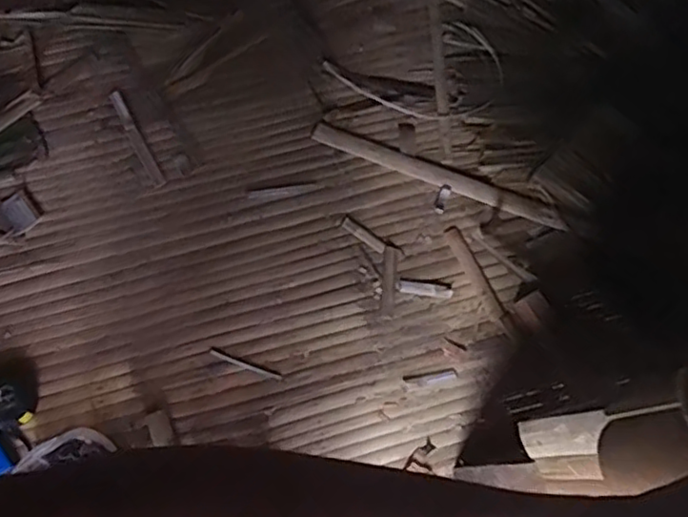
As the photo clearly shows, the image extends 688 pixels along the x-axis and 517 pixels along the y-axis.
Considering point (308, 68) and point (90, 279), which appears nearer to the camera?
point (90, 279)

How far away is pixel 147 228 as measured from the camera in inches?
45.45

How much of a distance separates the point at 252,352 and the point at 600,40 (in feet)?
3.14

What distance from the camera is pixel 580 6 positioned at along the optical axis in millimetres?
1454

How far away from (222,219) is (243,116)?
0.23 metres

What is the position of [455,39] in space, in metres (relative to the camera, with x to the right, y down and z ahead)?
(0.224, -0.460, 1.416)

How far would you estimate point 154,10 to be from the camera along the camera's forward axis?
1.29 meters

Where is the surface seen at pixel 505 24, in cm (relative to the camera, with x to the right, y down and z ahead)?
(32.8, -49.0, 143.0)

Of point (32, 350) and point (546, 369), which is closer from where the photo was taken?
point (32, 350)

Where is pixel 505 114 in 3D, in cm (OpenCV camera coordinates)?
(31.3, -28.5, 135.1)

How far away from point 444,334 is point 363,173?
348mm

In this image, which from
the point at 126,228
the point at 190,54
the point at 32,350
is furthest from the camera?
the point at 190,54

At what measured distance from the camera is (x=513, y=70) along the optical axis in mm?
1391

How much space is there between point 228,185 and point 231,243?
119mm

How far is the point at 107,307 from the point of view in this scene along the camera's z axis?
3.578 feet

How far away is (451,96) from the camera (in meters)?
1.36

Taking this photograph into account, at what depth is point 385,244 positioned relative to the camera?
1219mm

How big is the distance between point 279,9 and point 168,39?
244 millimetres

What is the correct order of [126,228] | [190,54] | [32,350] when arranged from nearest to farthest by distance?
[32,350], [126,228], [190,54]

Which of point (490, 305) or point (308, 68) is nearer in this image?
point (490, 305)

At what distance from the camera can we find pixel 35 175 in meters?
1.14

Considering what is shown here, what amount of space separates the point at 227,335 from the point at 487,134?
65.7 cm

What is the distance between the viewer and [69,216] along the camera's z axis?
1.14 meters
